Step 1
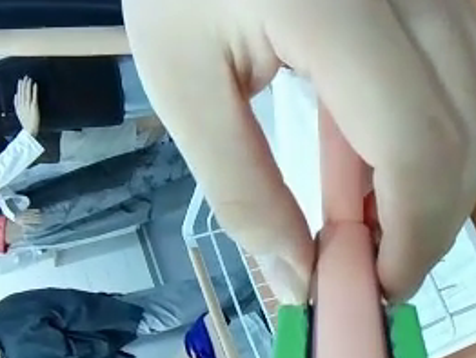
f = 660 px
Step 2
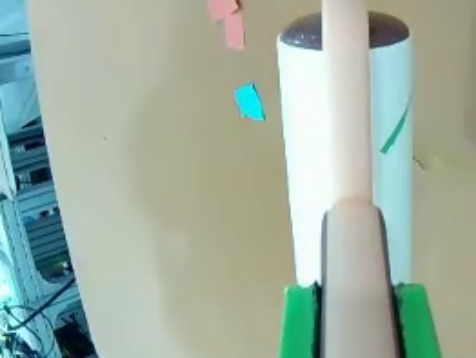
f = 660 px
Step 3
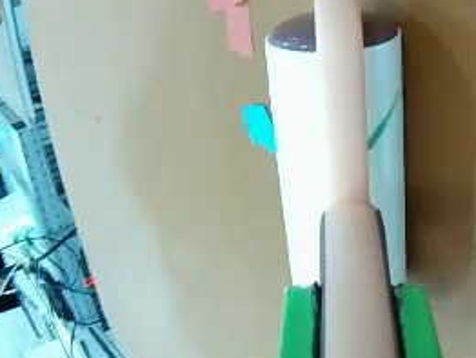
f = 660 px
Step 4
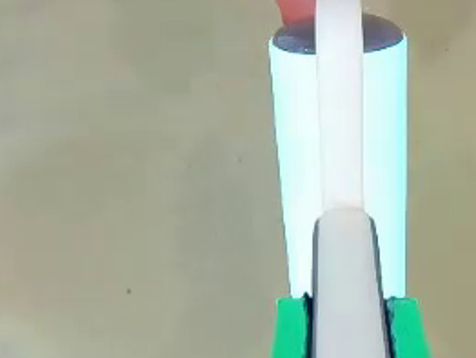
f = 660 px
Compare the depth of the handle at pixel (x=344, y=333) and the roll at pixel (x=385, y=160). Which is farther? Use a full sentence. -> Of the handle at pixel (x=344, y=333) and the roll at pixel (x=385, y=160), the one farther from the camera is the roll.
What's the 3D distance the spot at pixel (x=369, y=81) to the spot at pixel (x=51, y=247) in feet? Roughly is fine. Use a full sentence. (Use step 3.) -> The distance separating the spot at pixel (x=369, y=81) and the spot at pixel (x=51, y=247) is roughly 5ft.
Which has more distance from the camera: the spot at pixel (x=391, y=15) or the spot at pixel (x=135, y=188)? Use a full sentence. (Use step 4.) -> Between the spot at pixel (x=135, y=188) and the spot at pixel (x=391, y=15), the more distant from the lens is the spot at pixel (x=135, y=188).
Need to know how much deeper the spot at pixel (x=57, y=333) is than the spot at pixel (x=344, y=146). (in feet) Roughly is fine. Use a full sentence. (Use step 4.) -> From the camera, the spot at pixel (x=57, y=333) is more distant than the spot at pixel (x=344, y=146) by 1ft.
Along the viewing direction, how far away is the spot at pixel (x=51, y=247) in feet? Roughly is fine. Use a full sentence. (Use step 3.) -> The spot at pixel (x=51, y=247) has a depth from the camera of 6ft.
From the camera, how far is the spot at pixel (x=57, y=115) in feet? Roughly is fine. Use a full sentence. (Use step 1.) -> The estimated depth of the spot at pixel (x=57, y=115) from the camera is 7ft.
